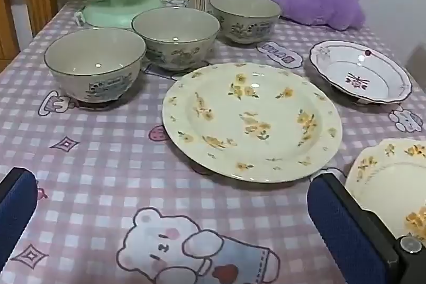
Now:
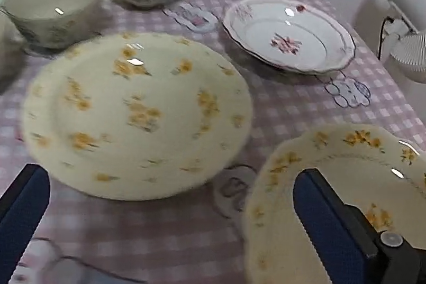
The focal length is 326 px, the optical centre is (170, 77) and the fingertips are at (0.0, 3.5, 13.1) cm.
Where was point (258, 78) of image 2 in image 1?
[338, 106]
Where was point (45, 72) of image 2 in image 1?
[176, 86]
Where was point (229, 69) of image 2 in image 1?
[322, 95]
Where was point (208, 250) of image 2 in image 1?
[311, 226]
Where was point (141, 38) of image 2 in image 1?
[250, 67]
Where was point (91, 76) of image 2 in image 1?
[212, 94]
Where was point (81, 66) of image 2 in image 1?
[204, 85]
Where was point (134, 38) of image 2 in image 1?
[245, 67]
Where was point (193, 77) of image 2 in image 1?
[294, 101]
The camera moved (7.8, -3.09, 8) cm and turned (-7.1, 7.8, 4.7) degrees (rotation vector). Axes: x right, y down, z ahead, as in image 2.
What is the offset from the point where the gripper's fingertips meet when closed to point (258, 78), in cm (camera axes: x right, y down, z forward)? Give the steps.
In image 1: (338, 106)
Lens distortion: too large to triangulate
Depth ≈ 36.4 cm
Right of the camera ≈ 10.0 cm
Down from the camera ≈ 0.1 cm
From the fingertips = (right, down, depth) - fingertips = (10.0, 0.1, 36.4) - (0.0, 3.5, 13.1) = (10.0, -3.4, 23.3) cm
Would closing now pinch that exact spot? no
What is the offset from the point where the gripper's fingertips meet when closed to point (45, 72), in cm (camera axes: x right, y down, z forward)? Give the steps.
In image 1: (176, 86)
Lens distortion: too large to triangulate
Depth ≈ 31.2 cm
Right of the camera ≈ -12.7 cm
Down from the camera ≈ -0.6 cm
From the fingertips = (right, down, depth) - fingertips = (-12.7, -0.6, 31.2) - (0.0, 3.5, 13.1) = (-12.7, -4.1, 18.1) cm
Would closing now pinch that exact spot? no
